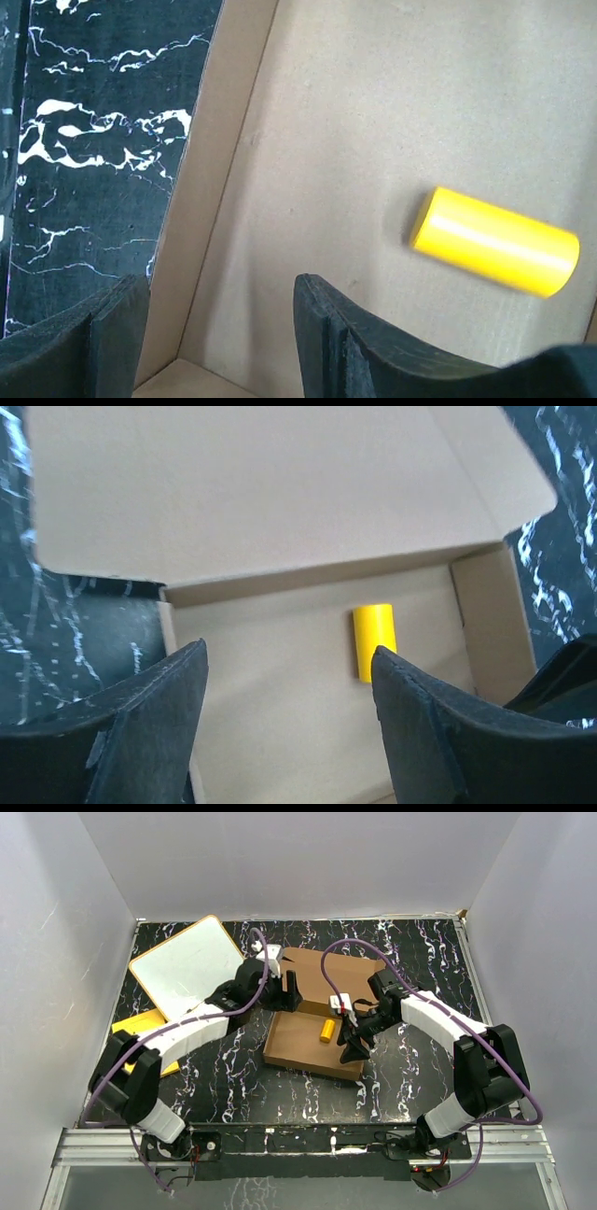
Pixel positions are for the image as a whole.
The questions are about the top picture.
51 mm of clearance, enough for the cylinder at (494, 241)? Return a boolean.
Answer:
True
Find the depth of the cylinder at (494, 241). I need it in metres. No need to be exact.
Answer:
0.18 m.
